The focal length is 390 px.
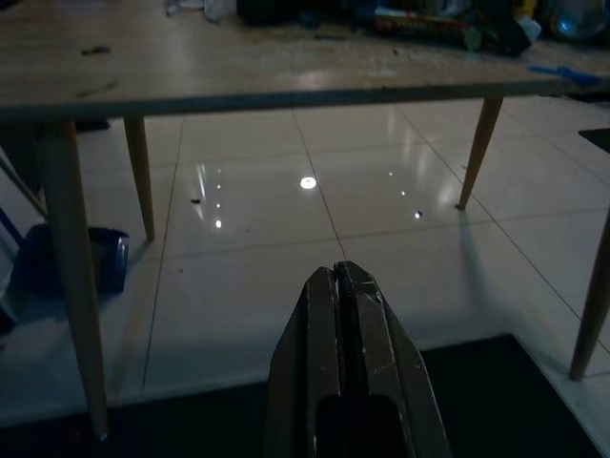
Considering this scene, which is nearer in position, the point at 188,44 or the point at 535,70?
the point at 535,70

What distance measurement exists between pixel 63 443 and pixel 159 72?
2.672 feet

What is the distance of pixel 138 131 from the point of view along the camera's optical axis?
0.973 metres

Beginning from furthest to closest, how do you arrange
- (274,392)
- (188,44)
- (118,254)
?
(118,254) > (188,44) > (274,392)

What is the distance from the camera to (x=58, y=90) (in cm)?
38.9

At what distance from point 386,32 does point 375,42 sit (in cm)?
3.5

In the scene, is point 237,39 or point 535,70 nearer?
point 535,70

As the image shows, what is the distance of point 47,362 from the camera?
957 mm

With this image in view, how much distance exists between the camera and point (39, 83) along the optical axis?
40.2cm

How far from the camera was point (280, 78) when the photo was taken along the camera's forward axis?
40.7 cm

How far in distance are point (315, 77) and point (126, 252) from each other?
103.6cm

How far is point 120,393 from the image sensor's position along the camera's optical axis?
35.28 inches

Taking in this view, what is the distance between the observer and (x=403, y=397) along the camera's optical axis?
6.5 cm

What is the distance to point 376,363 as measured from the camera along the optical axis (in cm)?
7.0

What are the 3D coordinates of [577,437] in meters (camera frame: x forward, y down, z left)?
(0.834, 0.446, -0.564)

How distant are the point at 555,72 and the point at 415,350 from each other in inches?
18.03

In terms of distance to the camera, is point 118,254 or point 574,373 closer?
point 574,373

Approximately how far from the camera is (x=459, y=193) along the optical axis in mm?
1493

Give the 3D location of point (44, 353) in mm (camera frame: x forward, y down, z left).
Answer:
(974, 316, 668)

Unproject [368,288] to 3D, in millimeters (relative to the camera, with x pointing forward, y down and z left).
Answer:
(89, 14, -13)

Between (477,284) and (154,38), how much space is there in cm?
103.7

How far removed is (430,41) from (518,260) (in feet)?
3.098

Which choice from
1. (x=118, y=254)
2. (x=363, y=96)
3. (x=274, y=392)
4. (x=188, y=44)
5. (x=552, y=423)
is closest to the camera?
(x=274, y=392)
